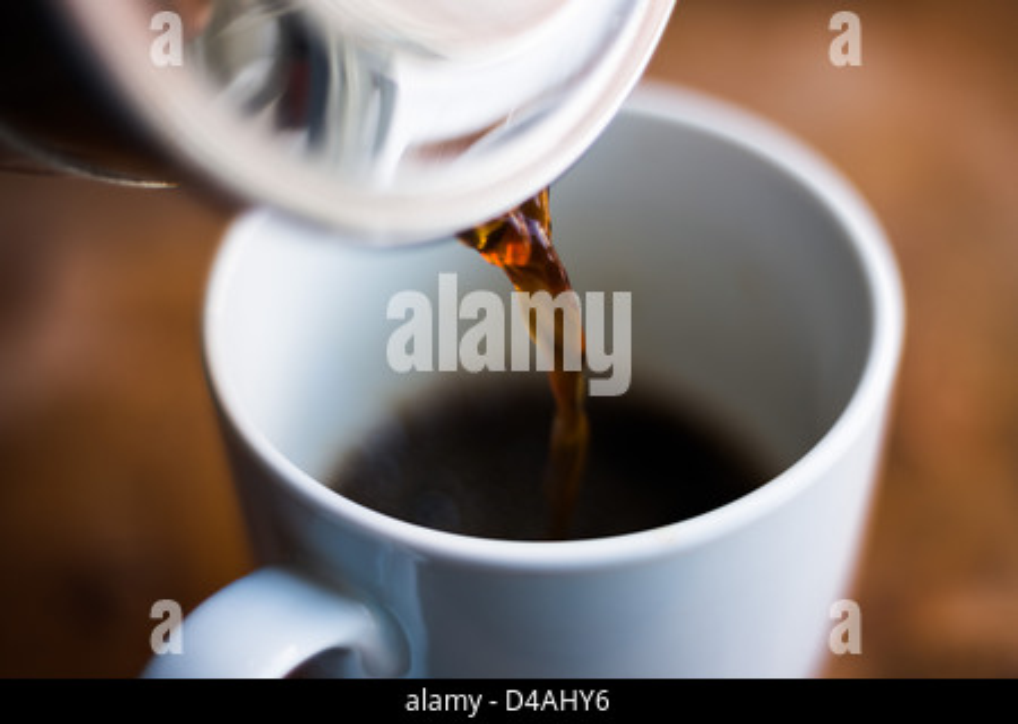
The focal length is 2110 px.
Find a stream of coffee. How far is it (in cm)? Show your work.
Position in the image: (568, 388)
Edges: (519, 207), (564, 537)
Size in pixels = sqrt((564 - 519)^2 + (537 - 207)^2) = 333 px
Real size ≈ 4.0 cm
Distance from the camera = focal length * real size / size in pixels = 2110 * 4.0 / 333 = 25.3 cm
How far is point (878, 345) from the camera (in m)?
0.248
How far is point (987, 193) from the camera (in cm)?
36.5
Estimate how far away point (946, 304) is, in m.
0.346
